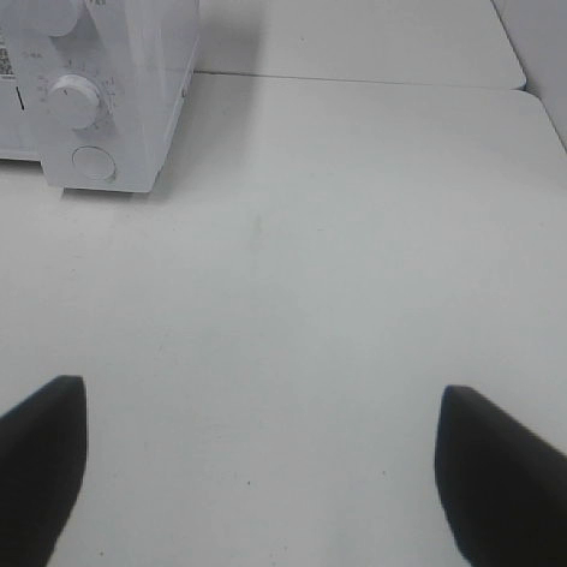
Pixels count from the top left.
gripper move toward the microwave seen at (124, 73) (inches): left 3.9, up 1.8, forward 14.3
